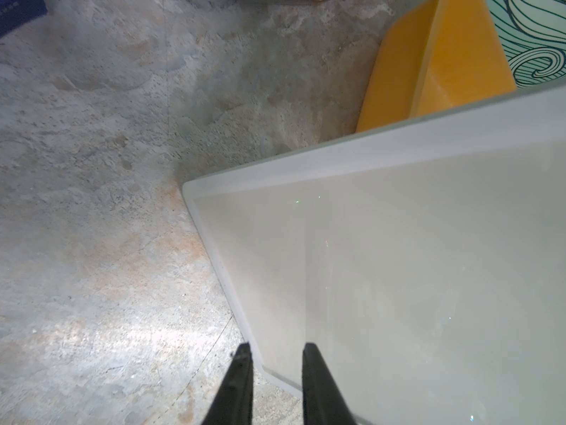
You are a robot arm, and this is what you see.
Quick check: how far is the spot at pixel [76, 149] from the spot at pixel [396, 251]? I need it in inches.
6.7
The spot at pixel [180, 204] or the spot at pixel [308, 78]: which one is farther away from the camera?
spot at pixel [308, 78]
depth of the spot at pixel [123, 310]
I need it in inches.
5.8
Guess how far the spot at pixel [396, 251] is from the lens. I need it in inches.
3.8
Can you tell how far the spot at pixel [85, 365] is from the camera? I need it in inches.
5.4
